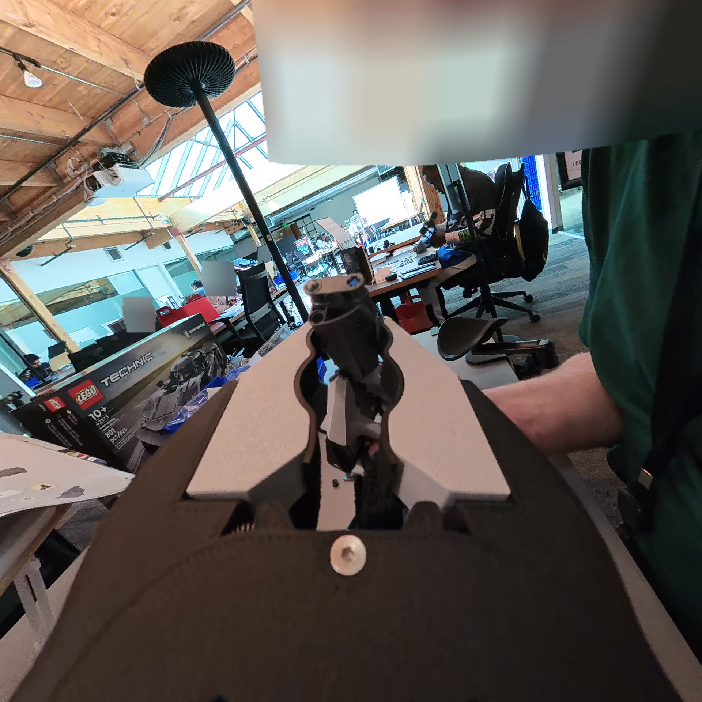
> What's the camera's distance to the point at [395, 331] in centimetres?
around 11.9 centimetres
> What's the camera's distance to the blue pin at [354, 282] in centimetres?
around 11.3 centimetres
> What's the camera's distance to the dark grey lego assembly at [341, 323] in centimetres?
around 11.3 centimetres
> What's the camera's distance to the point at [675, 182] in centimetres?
around 16.6 centimetres
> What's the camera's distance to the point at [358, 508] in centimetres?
around 18.8 centimetres
